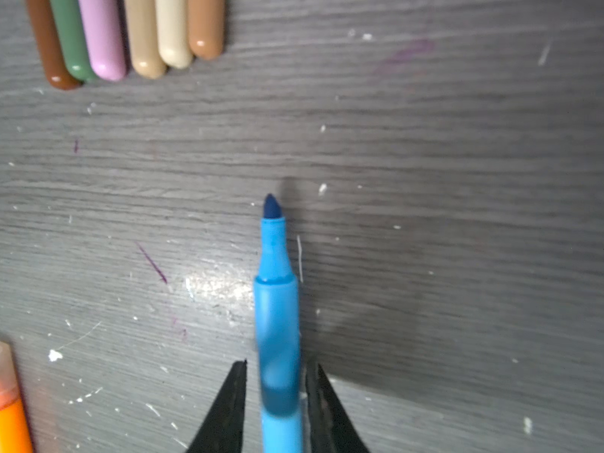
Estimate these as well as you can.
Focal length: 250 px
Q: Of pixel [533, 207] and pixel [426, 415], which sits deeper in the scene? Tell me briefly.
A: Farther: pixel [426, 415]
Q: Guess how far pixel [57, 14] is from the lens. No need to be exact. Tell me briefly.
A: Depth: 8 cm.
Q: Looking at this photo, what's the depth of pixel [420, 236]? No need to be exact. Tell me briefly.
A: Roughly 8 cm.
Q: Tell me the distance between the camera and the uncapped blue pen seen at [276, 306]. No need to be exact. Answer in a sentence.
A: I'd estimate 8 cm.
